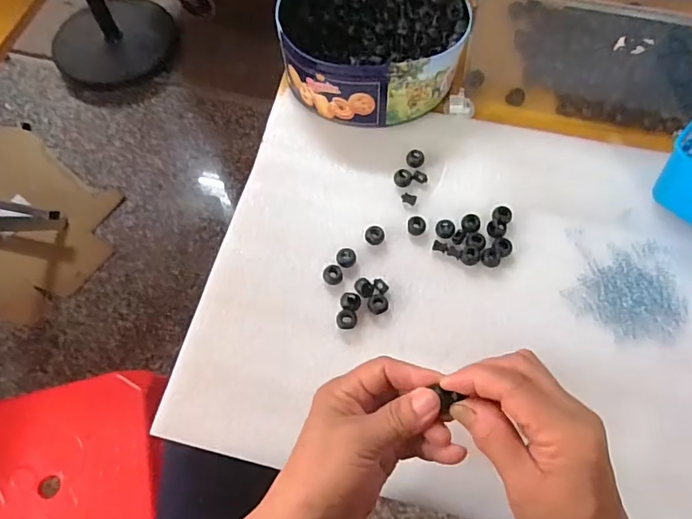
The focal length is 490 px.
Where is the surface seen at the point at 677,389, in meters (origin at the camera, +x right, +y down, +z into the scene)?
(0.274, 0.107, 0.409)

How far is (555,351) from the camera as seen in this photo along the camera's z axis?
42.5cm

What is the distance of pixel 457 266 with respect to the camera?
44.9 centimetres

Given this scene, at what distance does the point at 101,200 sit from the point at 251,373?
0.863 meters

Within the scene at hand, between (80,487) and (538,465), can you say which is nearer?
(538,465)

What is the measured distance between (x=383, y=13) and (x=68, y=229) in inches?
33.27

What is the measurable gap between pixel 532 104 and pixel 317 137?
9.28 inches

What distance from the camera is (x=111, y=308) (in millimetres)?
999

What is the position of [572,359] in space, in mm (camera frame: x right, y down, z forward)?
(193, 85, 422)

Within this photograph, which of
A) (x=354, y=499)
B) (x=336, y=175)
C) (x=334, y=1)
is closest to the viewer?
(x=354, y=499)

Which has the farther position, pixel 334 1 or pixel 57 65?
pixel 57 65

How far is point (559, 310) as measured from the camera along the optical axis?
433 mm

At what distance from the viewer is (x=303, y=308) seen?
0.438 meters

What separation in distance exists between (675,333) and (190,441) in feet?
1.341

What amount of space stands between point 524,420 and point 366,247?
0.234 m

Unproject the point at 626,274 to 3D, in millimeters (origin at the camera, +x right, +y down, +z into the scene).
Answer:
(248, 14, 438)

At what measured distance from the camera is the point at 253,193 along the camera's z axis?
477 millimetres

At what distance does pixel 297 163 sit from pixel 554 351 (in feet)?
0.973

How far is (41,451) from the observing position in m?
0.611

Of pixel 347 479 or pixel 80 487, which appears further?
pixel 80 487

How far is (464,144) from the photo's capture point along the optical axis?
0.506m

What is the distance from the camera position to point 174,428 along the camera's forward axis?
1.251ft

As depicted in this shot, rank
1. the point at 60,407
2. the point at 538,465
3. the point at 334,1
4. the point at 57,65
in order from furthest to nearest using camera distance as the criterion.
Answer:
the point at 57,65 > the point at 60,407 > the point at 334,1 > the point at 538,465
